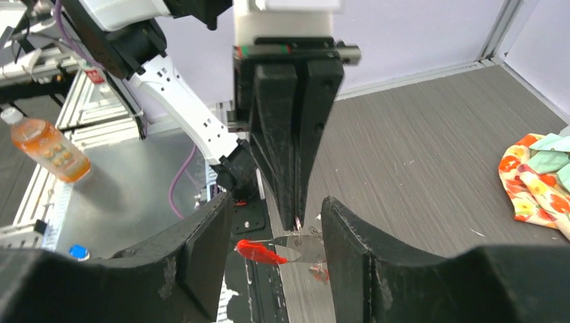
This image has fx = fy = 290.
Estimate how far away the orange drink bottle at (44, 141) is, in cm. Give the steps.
Real span ≈ 8.0 cm
Edge pixels: (32, 158), (55, 128)
Span in pixels = √((55 − 32)² + (158 − 128)²) = 38 px
Distance = focal length × real span ÷ span in pixels = 290 × 8.0 ÷ 38 = 61.1 cm
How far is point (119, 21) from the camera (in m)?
0.357
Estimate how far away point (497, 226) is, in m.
0.534
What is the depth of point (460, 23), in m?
0.771
